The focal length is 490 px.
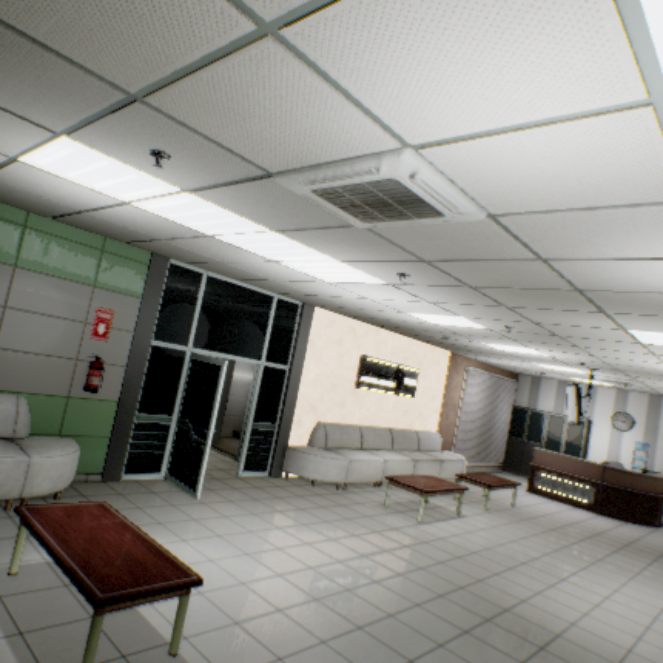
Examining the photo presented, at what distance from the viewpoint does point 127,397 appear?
6.73 m

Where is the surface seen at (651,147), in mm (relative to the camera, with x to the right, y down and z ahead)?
(1301, -769, 2205)

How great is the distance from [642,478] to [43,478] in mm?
13072

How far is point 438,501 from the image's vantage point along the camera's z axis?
406 inches

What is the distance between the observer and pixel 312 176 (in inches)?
117

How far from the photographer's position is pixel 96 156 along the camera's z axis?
3287mm

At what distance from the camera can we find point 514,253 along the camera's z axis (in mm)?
4010

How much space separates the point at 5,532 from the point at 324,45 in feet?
16.5

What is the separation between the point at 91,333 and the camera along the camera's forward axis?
6.26 m

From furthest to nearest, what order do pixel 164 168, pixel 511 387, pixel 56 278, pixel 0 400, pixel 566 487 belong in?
pixel 511 387
pixel 566 487
pixel 56 278
pixel 0 400
pixel 164 168

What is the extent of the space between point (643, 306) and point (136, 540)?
195 inches

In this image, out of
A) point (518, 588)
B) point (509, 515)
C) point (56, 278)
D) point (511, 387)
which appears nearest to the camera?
point (56, 278)

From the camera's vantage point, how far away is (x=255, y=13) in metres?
1.68

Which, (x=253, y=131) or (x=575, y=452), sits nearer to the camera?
(x=253, y=131)

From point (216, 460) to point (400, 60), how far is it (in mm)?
8731

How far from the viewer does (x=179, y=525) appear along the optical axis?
5711 millimetres

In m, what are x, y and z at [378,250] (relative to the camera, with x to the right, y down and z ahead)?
(0.40, -0.75, 4.59)

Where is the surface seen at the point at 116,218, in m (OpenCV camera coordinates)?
(-2.35, -1.24, 5.07)

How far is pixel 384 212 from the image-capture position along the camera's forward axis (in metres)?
3.34

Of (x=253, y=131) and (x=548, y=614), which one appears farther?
(x=548, y=614)

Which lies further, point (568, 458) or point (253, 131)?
point (568, 458)

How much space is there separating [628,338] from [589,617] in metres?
3.37

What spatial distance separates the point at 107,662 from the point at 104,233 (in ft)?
15.6
